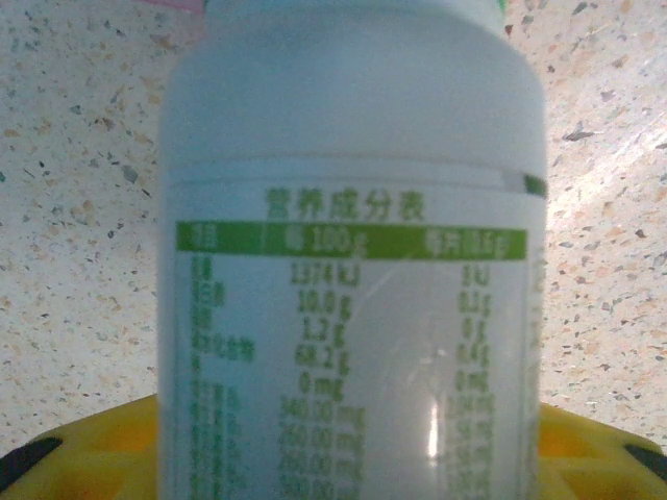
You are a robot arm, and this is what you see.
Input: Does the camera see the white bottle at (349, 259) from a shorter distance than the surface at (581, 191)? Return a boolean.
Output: True
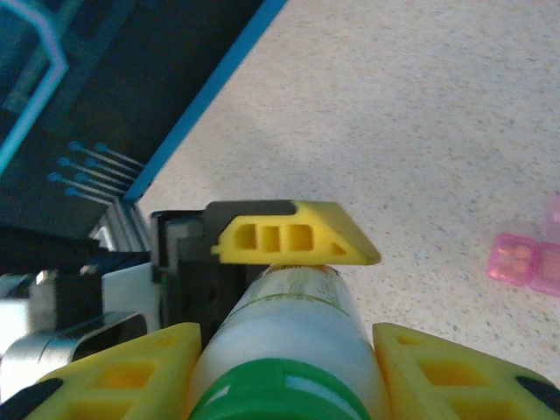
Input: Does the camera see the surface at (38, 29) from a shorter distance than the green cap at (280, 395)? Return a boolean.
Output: False
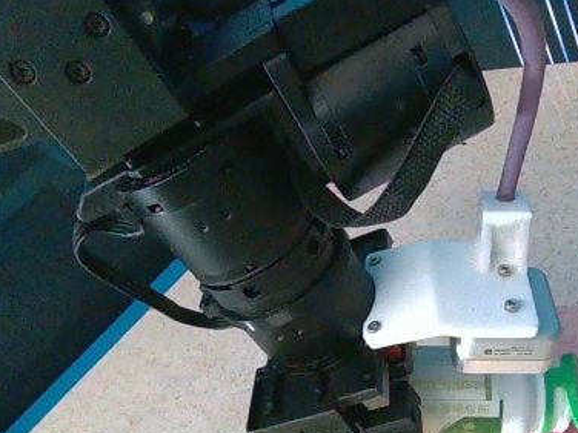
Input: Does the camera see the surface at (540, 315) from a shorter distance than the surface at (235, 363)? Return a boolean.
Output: True
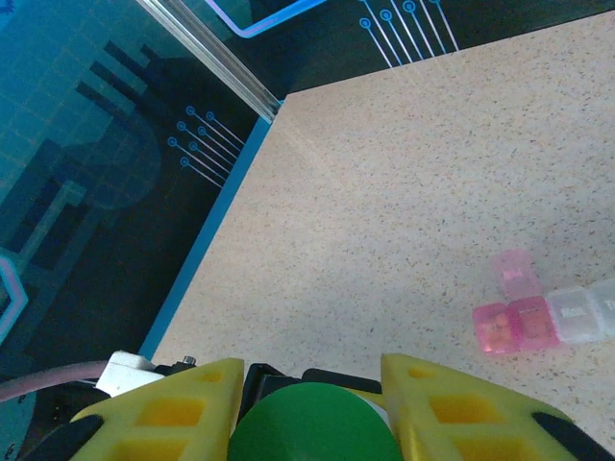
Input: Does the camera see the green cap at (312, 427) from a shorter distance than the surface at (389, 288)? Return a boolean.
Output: True
